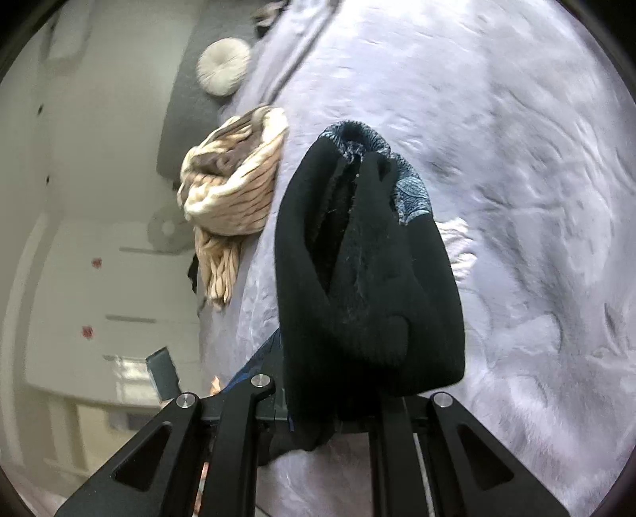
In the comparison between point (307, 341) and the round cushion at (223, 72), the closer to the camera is point (307, 341).
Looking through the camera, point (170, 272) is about 197.2 cm away.
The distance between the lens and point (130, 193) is 162.7 cm.
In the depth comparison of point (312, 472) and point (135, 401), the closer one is point (312, 472).
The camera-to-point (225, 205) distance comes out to 37.4 cm.
